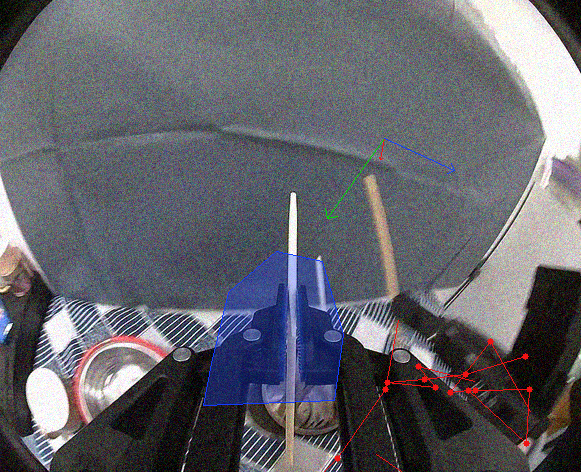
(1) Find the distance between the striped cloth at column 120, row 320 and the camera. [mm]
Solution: 298
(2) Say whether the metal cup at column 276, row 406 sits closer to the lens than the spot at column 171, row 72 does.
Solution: no
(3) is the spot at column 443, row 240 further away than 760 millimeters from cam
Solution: no
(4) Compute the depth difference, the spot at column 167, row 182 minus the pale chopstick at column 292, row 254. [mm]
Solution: 64
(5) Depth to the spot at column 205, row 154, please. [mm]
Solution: 192
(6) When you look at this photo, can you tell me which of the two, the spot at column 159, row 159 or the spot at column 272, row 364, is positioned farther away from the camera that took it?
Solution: spot at column 159, row 159
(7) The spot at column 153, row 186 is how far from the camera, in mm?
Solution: 198
